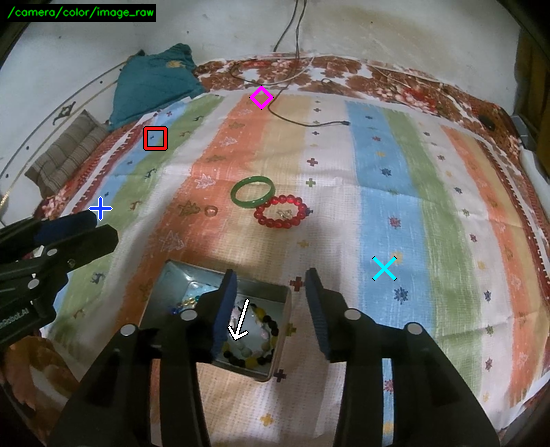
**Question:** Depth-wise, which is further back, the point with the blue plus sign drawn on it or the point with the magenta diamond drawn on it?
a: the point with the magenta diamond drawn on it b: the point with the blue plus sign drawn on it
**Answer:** a

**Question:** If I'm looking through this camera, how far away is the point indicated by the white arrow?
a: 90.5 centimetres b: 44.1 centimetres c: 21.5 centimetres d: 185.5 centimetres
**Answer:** c

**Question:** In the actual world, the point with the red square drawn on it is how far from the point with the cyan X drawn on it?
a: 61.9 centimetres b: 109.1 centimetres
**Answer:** a

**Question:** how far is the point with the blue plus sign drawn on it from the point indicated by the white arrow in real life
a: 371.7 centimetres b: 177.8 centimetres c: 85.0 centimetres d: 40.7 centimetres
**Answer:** d

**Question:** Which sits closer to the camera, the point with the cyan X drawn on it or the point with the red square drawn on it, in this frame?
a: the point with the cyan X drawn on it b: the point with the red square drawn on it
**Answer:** a

